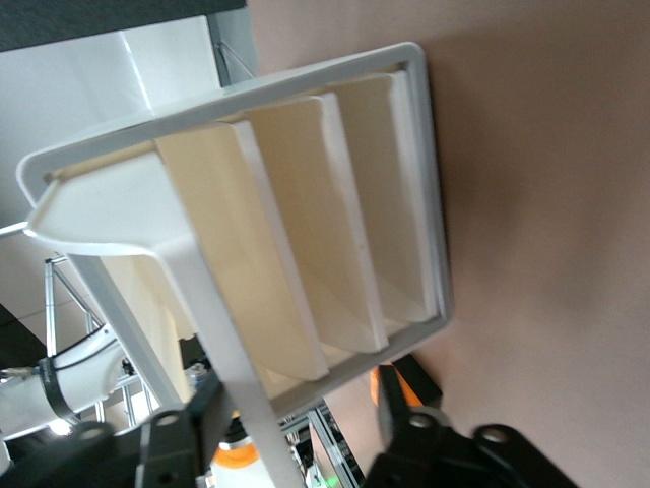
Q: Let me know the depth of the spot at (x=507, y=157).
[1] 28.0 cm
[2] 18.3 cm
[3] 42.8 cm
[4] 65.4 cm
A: [1]
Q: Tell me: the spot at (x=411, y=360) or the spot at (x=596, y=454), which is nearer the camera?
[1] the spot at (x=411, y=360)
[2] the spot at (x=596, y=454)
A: [2]
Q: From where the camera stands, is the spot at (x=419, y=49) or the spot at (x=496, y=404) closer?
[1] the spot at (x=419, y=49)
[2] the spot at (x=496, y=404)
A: [1]
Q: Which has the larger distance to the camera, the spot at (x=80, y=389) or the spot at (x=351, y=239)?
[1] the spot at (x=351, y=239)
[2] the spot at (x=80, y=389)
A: [2]
